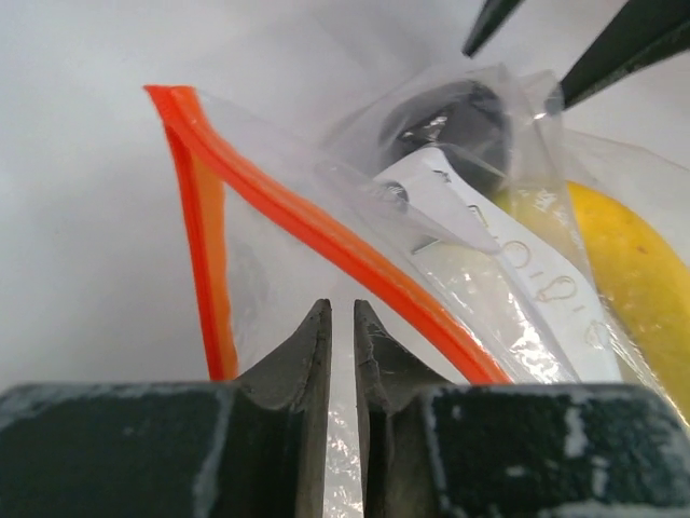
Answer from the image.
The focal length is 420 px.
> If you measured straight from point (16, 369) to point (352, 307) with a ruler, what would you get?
My estimate is 0.140 meters.
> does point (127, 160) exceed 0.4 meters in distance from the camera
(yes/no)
no
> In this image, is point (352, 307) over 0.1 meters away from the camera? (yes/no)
yes
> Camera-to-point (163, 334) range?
I'd estimate 0.180 meters.
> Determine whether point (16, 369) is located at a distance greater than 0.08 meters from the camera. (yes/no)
yes
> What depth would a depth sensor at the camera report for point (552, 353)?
0.154 meters from the camera.
